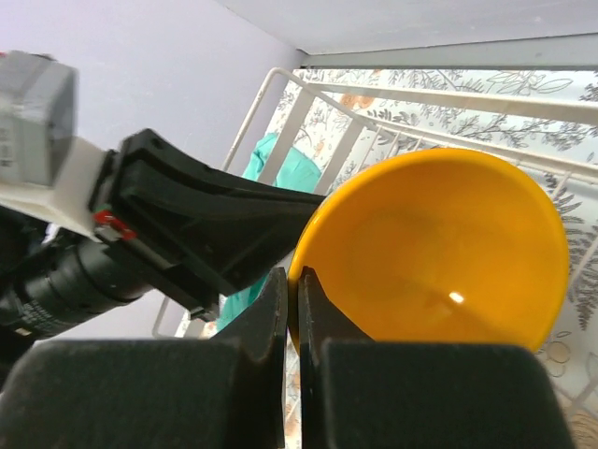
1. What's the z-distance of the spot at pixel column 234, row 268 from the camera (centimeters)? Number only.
22.7
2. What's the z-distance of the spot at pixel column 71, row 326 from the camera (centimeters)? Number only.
22.8
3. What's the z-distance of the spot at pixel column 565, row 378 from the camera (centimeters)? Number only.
18.0
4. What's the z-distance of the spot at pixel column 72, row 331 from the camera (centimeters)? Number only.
71.8
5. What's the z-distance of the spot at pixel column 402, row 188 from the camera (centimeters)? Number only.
15.3
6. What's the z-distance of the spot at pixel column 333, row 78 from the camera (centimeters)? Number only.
50.0
